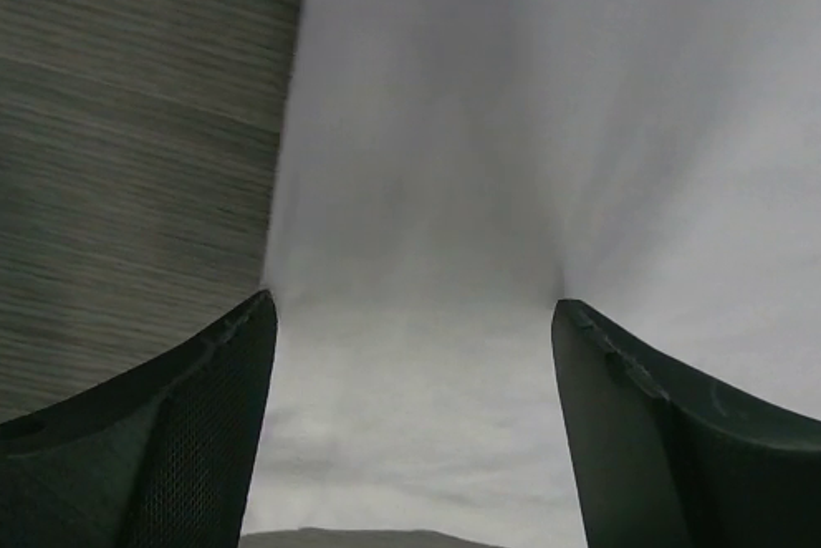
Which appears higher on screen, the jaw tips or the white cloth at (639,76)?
The white cloth at (639,76).

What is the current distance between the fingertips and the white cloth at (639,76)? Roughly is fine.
About 0.07 meters.

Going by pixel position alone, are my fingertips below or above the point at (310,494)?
Above.

